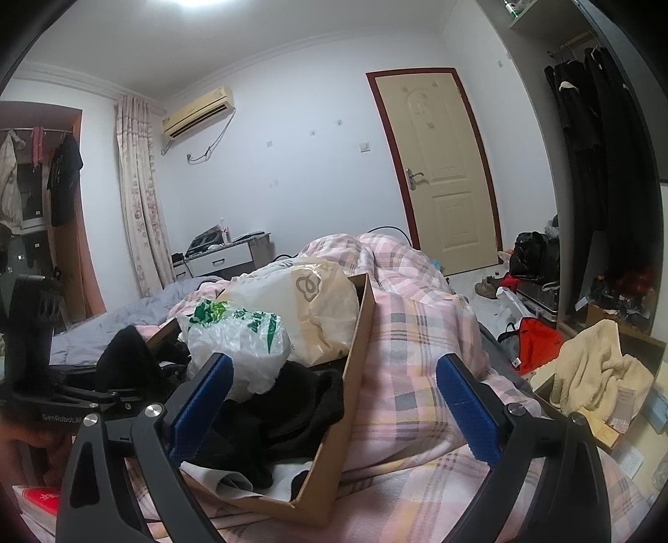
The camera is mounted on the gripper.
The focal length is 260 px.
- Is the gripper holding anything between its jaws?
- No, the jaws are open and nothing is held between them.
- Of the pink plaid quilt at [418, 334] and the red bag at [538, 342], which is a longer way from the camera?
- The red bag.
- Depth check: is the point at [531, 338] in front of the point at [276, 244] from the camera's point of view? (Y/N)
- Y.
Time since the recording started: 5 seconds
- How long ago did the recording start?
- The recording started 5 seconds ago.
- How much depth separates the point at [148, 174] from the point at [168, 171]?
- Just about 18.8 inches.
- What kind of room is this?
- It looks like a cluttered bedroom.
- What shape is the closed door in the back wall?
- The door is a tall rectangle.
